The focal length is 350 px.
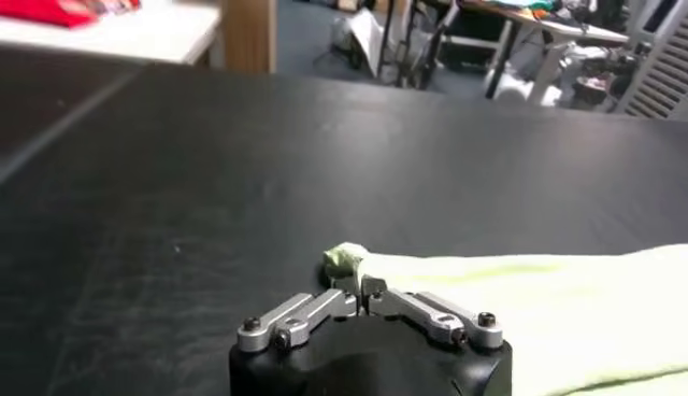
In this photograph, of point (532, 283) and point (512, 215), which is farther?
point (512, 215)

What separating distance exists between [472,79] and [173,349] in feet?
12.161

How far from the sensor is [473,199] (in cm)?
33.4

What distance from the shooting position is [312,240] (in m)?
0.260

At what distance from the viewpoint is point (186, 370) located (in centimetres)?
17.5

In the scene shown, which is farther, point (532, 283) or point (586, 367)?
point (532, 283)

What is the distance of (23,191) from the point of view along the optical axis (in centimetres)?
25.6

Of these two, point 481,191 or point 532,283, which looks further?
point 481,191

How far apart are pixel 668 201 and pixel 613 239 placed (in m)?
0.136

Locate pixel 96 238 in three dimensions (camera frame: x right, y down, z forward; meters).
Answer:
(-0.165, 0.026, 0.232)

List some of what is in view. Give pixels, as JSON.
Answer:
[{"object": "green fabric", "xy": [538, 307]}]

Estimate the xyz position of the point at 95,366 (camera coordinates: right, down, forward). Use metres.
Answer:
(-0.121, 0.081, 0.170)

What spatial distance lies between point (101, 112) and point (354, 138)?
265mm

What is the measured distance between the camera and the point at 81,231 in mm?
234

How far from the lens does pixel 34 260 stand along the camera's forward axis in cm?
21.1

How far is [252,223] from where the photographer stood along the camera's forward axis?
26.5cm

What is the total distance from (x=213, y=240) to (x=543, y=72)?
1.799 metres

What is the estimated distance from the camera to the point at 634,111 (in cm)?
131.5
